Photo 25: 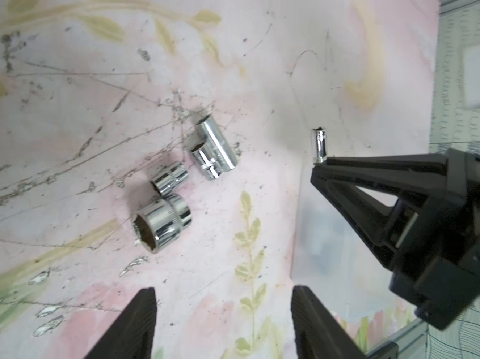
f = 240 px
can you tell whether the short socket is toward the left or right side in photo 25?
left
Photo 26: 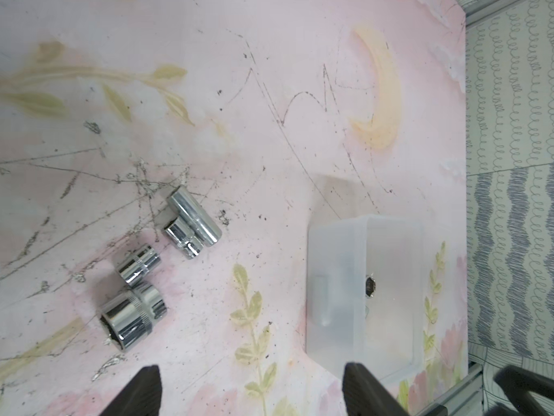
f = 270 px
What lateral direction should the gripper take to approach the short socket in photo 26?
left
